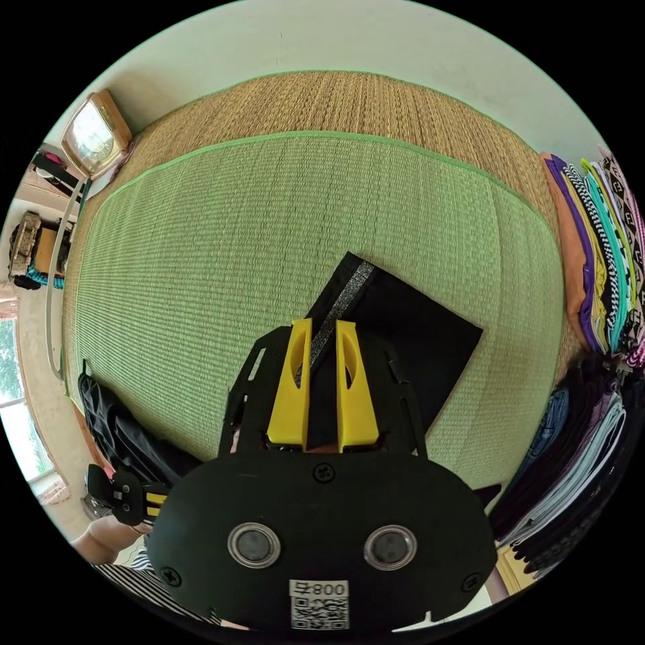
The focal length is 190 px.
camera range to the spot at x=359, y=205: 17 cm
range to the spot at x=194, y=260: 19 cm
